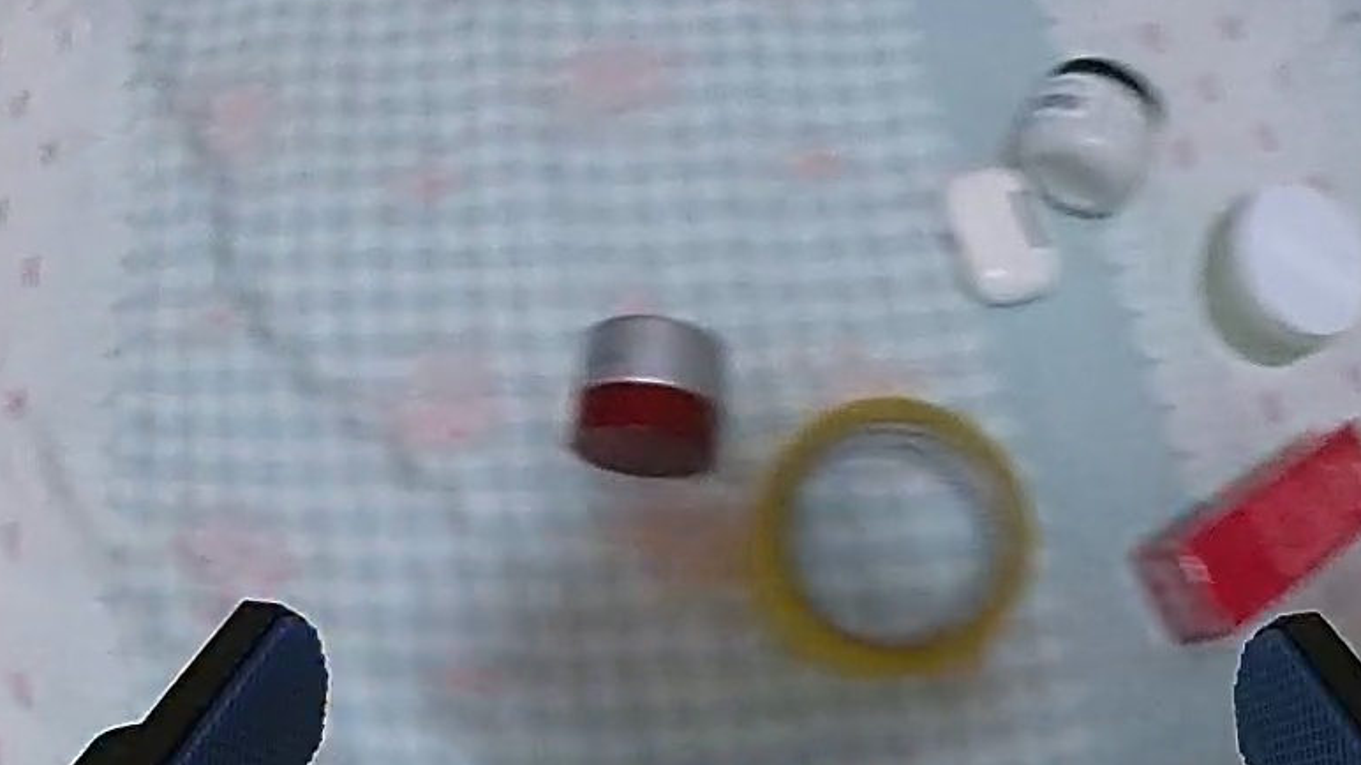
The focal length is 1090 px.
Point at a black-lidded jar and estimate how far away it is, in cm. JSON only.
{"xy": [1081, 134], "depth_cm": 42.4}
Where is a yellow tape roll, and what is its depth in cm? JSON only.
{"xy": [896, 540], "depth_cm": 39.3}
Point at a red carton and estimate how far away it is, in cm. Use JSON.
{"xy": [1271, 531], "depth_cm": 37.6}
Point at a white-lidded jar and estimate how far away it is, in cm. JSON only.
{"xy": [1289, 275], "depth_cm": 41.5}
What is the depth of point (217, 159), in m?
0.418
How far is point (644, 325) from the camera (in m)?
0.384
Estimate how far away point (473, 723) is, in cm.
35.1
